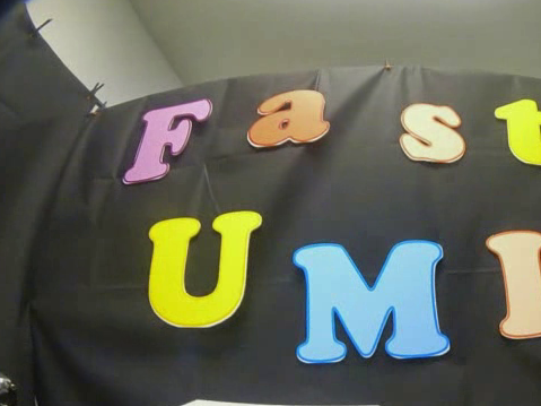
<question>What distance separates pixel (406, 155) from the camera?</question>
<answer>Around 91.0 cm.</answer>
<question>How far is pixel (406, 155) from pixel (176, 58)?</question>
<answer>Around 214.0 cm.</answer>
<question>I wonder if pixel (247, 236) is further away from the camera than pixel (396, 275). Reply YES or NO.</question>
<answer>YES.</answer>
